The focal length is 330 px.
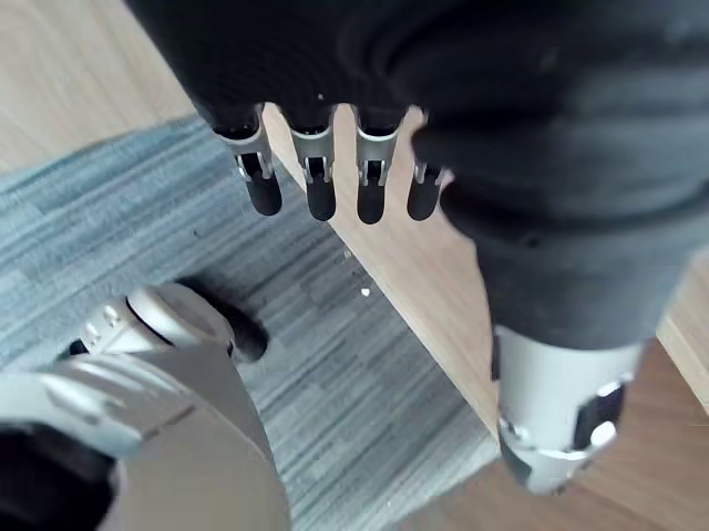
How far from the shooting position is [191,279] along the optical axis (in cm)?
56.6

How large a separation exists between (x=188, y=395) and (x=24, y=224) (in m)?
0.55

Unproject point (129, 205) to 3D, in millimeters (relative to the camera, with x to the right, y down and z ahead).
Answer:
(-389, -115, 554)

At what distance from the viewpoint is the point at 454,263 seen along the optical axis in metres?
0.64

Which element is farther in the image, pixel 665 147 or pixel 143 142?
pixel 143 142

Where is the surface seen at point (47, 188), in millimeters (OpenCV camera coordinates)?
(-500, -135, 525)

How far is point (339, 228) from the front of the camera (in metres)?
0.62

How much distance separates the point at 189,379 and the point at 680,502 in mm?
555

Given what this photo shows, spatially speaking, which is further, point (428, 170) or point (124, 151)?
point (124, 151)

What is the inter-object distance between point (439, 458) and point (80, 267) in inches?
27.70

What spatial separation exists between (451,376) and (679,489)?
33.8 cm

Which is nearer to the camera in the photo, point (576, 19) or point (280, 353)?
point (576, 19)

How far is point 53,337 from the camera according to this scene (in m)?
0.51

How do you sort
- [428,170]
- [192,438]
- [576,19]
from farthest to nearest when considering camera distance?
[192,438]
[428,170]
[576,19]

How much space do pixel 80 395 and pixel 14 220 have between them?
55.3 centimetres

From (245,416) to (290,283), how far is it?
40.0 centimetres

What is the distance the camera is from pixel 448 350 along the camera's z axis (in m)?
0.63

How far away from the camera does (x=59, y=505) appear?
0.14 m

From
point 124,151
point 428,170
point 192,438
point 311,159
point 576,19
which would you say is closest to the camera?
point 576,19

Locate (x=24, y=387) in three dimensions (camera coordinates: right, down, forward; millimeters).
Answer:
(-161, 54, 157)

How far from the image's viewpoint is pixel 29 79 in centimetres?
36.3

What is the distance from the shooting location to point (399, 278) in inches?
23.89

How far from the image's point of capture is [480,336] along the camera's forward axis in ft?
2.09
